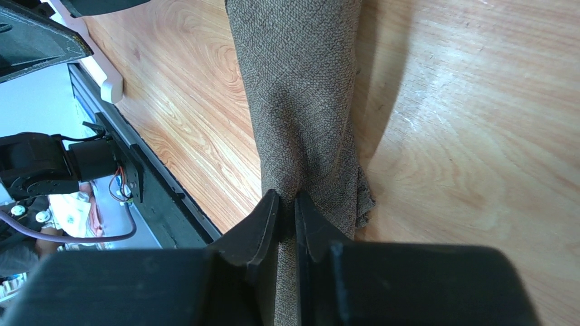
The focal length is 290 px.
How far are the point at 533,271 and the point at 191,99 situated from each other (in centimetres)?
25.9

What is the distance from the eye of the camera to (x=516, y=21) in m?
0.09

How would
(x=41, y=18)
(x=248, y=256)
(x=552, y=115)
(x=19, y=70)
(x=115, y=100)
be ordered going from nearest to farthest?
(x=248, y=256) < (x=552, y=115) < (x=41, y=18) < (x=19, y=70) < (x=115, y=100)

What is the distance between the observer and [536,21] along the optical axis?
0.09 metres

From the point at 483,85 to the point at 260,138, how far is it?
9.3 cm

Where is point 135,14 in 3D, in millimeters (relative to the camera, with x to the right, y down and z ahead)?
(-163, -160, 312)

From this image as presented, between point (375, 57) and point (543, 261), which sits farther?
point (375, 57)

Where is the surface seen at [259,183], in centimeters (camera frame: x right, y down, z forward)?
(-2.0, 1.6, 22.3)

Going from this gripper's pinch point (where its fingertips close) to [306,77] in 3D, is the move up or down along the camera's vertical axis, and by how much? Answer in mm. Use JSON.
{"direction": "up", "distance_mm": 54}

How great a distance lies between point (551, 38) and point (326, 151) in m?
0.09

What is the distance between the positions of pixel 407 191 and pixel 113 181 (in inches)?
20.19

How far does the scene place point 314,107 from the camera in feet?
0.43

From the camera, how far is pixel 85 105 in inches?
23.58

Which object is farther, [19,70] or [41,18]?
[19,70]

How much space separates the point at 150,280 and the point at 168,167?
349 mm

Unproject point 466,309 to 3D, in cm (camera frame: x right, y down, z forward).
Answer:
(1.9, 1.5, 3.0)

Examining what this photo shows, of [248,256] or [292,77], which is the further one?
[292,77]

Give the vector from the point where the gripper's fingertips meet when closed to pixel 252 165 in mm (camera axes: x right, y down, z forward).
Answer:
(-26, -14, 75)

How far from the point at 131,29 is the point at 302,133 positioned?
30.3cm

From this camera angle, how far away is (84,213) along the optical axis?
2.957 feet

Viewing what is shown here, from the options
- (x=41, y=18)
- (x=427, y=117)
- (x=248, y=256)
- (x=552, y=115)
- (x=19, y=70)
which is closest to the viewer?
(x=248, y=256)

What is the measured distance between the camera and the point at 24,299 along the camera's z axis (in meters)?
0.03

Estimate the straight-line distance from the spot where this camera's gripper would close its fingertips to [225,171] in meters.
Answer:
0.12

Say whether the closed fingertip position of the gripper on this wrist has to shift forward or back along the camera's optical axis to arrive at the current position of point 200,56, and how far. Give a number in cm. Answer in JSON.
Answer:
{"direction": "forward", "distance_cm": 8.8}

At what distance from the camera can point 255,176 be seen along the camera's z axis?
225 mm

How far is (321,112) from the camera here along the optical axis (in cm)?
13.1

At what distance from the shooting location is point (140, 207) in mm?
478
